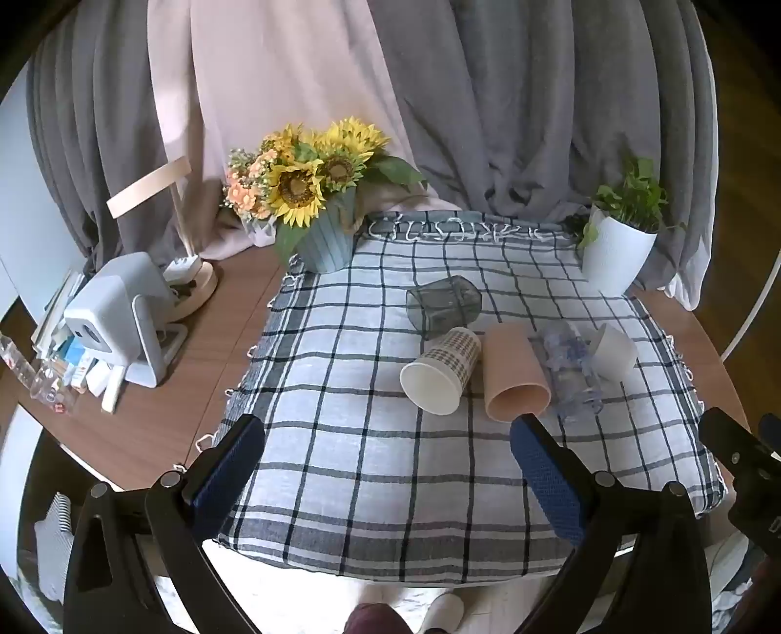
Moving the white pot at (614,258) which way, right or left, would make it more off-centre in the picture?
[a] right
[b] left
[a] right
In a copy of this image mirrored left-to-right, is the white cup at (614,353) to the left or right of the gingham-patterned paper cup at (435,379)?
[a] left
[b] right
[a] left
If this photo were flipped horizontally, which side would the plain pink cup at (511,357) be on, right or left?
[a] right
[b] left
[b] left
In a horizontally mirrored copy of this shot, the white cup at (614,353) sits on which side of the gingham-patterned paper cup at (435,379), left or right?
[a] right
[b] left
[b] left
